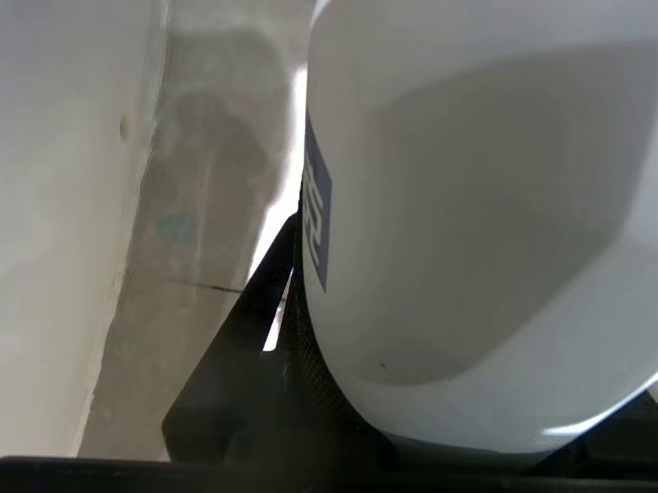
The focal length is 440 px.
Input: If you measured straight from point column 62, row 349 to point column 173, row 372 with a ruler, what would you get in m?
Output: 0.078
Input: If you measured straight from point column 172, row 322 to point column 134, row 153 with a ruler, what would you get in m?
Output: 0.126
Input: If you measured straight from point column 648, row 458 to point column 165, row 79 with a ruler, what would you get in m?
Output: 0.378
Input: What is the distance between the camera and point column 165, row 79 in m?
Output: 0.355
